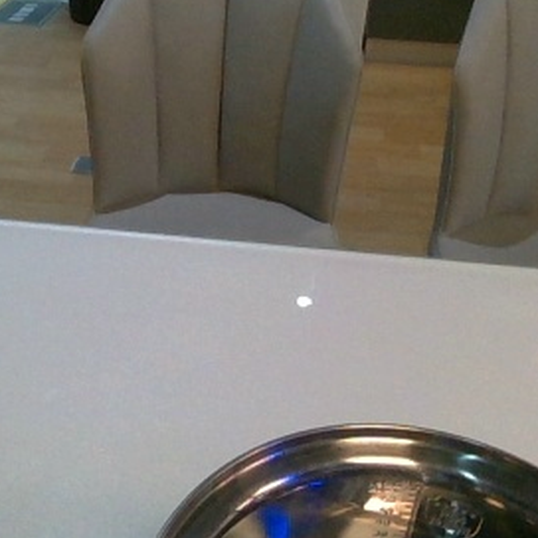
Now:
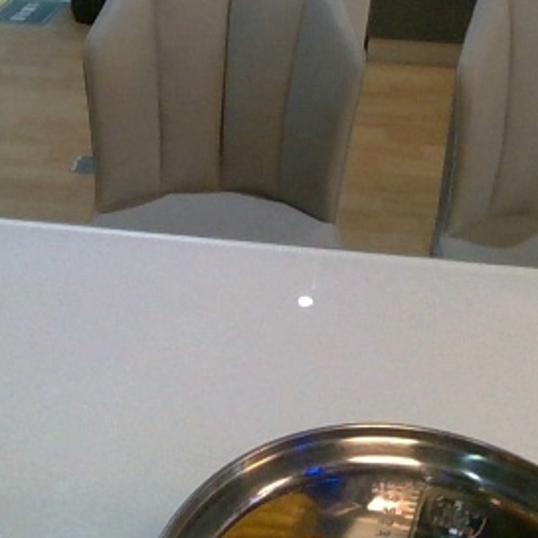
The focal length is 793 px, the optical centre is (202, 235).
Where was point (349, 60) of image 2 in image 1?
[346, 60]
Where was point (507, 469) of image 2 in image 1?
[504, 469]
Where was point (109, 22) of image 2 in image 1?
[107, 23]
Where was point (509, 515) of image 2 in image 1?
[506, 515]
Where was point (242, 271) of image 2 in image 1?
[240, 272]
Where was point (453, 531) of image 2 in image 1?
[450, 531]
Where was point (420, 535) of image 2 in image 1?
[417, 535]
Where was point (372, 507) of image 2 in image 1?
[369, 507]
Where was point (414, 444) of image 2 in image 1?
[410, 444]
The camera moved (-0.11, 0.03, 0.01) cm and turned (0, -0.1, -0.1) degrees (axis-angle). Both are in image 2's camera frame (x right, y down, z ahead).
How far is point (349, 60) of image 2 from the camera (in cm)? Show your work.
Same point in image 1: (346, 60)
Lens distortion: small
Corrected for the turn = (346, 60) rotated by (0, 0.1, 0.1) degrees = (348, 60)
Shift in x = 348 - 349 = -1 px, too small to triangulate
Depth ≈ 130.6 cm
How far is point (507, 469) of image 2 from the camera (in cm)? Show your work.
Same point in image 1: (504, 469)
Lens distortion: small
Corrected for the turn = (504, 469) rotated by (0, 0.1, 0.1) degrees = (505, 470)
Shift in x = 505 - 507 = -2 px, too small to triangulate
Depth ≈ 37.9 cm
